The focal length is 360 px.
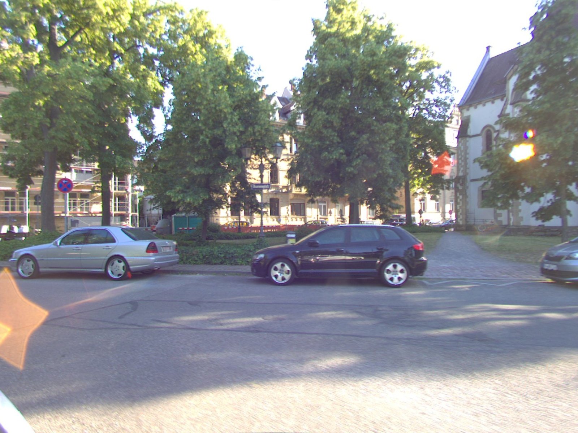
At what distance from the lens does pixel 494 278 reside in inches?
383

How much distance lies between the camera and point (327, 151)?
15722 mm

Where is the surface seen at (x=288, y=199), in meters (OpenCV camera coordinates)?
(-0.16, -2.15, 46.13)

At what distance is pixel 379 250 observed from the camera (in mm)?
8163

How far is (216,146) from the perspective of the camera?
41.9 ft

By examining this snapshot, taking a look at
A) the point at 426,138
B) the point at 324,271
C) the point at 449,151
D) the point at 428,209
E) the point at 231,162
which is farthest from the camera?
the point at 428,209

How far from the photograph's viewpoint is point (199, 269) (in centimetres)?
1110

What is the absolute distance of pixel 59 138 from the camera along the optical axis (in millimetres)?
14264

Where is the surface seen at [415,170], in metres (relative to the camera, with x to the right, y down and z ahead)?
(12.82, -4.52, 37.06)

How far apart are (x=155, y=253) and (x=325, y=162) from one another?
890 centimetres

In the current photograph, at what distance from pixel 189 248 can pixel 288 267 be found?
240 inches

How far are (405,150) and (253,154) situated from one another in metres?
9.71

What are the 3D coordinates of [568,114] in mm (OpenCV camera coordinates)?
(8825, -3142, 11681)

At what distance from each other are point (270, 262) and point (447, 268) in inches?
221

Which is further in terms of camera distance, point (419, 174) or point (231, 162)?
point (419, 174)

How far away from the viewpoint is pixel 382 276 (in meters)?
8.12

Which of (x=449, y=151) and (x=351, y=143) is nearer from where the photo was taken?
(x=351, y=143)

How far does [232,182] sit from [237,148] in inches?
46.7

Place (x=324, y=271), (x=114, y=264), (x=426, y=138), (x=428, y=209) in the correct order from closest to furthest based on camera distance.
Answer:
(x=324, y=271), (x=114, y=264), (x=426, y=138), (x=428, y=209)

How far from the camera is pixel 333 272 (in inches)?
323

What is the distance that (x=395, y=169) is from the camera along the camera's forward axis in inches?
742

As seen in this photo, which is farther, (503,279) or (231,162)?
(231,162)

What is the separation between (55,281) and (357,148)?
12070mm
